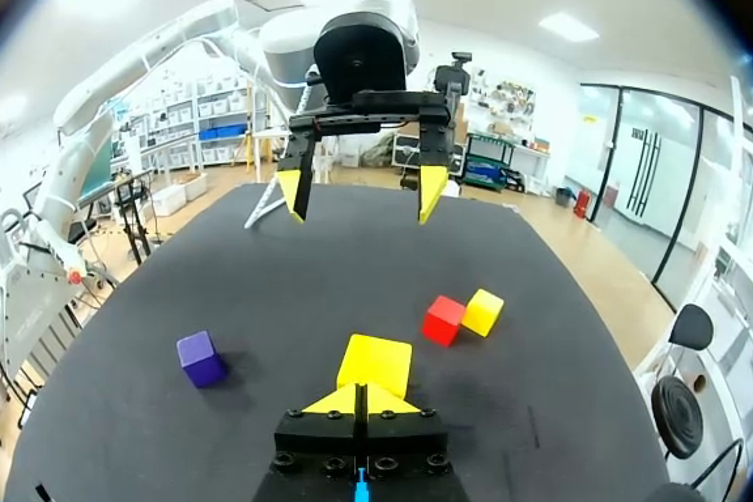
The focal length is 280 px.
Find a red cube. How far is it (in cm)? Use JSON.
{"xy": [443, 319], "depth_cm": 23.8}
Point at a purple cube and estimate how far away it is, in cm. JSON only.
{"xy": [201, 362], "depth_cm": 17.5}
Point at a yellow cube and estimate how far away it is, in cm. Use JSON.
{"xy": [484, 307], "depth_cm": 25.1}
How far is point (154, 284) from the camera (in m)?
0.279
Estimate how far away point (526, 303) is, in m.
0.304
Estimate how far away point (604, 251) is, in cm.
235.6
